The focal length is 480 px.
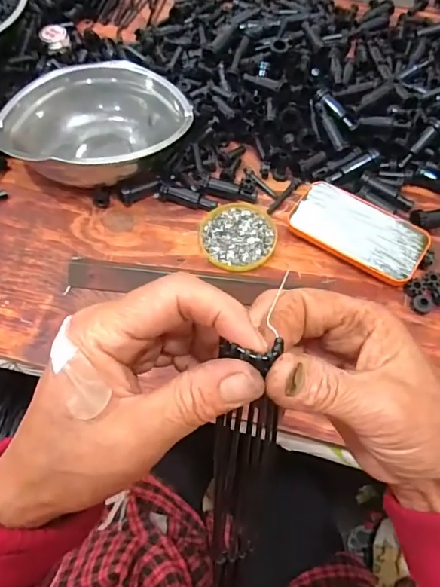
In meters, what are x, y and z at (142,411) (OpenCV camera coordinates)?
(-0.031, 0.048, 0.196)

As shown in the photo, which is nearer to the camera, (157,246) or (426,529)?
(426,529)

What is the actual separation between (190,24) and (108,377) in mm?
673

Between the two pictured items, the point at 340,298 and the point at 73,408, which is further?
the point at 340,298

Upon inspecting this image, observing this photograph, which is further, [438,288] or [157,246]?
[157,246]

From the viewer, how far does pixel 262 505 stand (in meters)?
0.63

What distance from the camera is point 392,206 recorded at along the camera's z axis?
1.759ft

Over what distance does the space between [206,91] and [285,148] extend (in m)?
0.13

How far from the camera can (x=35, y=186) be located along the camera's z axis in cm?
57.3

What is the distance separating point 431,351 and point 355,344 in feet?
0.90

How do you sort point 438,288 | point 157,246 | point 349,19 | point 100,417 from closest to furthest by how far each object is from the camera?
point 100,417 → point 438,288 → point 157,246 → point 349,19

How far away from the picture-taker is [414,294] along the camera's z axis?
487 millimetres

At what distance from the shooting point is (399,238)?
0.52 m

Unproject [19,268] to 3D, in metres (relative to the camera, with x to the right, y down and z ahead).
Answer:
(-0.217, -0.027, 0.521)

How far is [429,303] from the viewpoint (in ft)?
1.58

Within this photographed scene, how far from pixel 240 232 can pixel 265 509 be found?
0.36 m

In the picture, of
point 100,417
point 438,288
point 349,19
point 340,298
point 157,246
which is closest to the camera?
point 100,417

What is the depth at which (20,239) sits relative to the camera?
1.771 feet

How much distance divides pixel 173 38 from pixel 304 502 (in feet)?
2.13

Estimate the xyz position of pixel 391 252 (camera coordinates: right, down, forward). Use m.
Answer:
(0.184, -0.045, 0.507)

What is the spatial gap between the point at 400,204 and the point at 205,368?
16.56 inches

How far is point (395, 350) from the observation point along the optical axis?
0.23 metres

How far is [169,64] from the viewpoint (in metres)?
0.64
